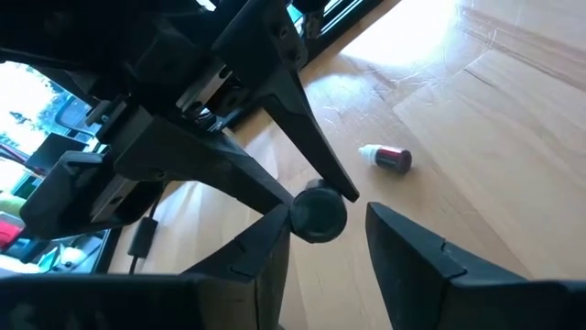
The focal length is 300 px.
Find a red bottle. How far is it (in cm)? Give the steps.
Location: (386, 158)
Opposite edges: (360, 153), (411, 163)
Span in the image = √((411 − 360)² + (163 − 153)²) = 52 px
Physical span ≈ 4.5 cm
Depth = focal length × physical span ÷ span in the image = 300 × 4.5 ÷ 52 = 26.0 cm
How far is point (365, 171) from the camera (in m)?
0.27
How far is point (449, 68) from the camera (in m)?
0.27
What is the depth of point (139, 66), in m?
0.11
